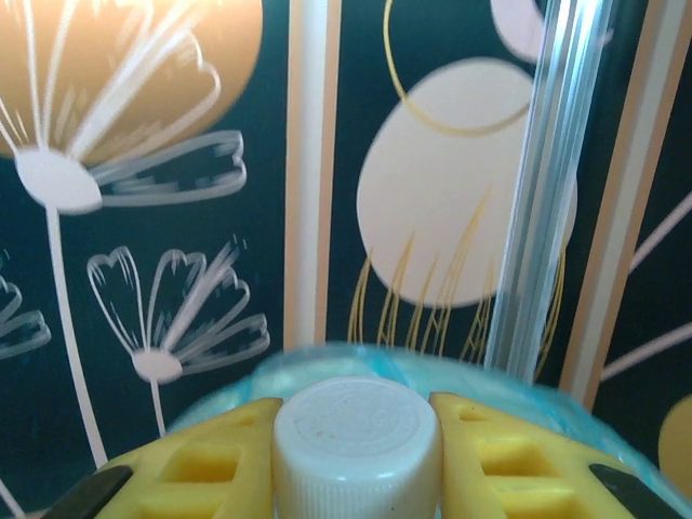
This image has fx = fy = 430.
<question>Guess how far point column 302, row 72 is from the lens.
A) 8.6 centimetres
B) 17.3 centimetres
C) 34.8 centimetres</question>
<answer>C</answer>
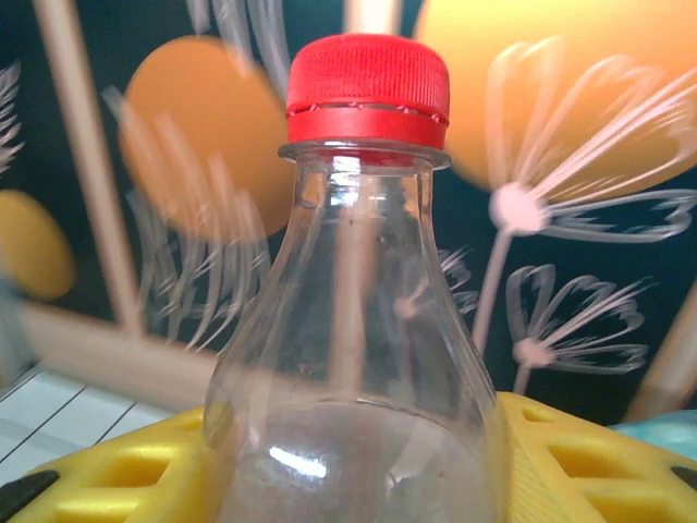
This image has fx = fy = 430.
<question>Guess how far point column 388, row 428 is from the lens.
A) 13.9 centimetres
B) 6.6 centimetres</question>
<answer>B</answer>
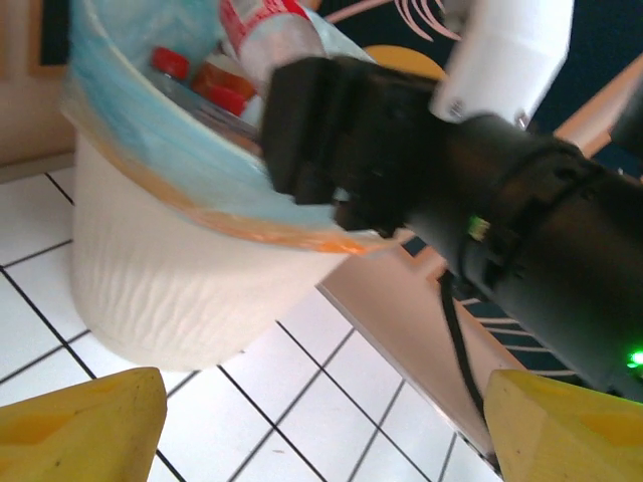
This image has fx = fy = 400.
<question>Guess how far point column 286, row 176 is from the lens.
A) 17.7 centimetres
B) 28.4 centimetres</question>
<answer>A</answer>
